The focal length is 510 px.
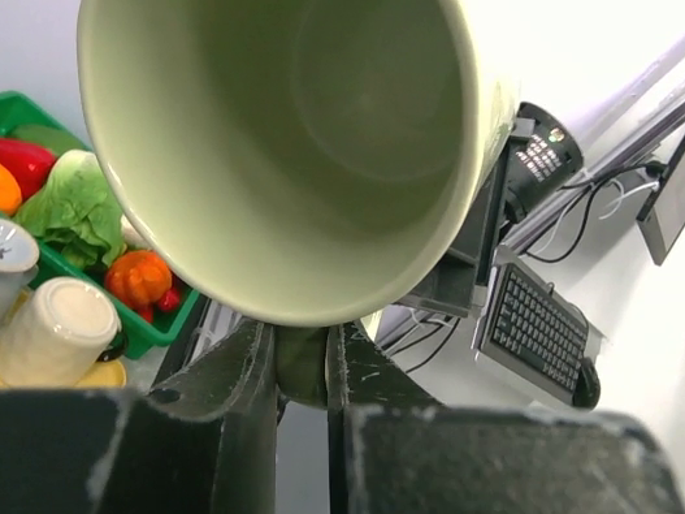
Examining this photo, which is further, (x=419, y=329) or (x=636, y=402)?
(x=636, y=402)

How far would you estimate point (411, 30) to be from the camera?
135mm

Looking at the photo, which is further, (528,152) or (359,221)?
(528,152)

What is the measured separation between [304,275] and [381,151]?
52mm

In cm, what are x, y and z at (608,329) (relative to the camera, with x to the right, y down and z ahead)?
(50.3, 13.7, 97.0)

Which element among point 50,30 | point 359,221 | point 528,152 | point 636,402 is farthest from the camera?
point 636,402

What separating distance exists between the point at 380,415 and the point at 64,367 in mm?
518

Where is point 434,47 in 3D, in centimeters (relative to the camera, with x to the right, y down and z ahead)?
(2.4, -5.6, 13.4)

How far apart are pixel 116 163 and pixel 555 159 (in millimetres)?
262

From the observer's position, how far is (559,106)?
79.3cm

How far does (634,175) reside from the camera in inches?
28.88

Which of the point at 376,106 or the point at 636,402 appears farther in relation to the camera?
the point at 636,402

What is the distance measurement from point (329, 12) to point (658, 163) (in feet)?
2.424

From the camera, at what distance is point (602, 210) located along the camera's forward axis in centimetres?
78.1

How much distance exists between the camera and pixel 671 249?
829 mm

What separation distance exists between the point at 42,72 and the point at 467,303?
29.23 inches

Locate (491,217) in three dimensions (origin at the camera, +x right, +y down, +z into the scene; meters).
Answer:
(0.066, -0.017, 0.226)

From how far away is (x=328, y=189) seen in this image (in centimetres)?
14.3

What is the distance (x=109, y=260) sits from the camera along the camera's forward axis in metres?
0.588

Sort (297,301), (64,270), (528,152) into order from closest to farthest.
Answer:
(297,301), (528,152), (64,270)

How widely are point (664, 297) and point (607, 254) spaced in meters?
0.150

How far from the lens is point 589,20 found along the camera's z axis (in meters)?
0.737

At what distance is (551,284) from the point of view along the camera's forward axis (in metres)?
0.861
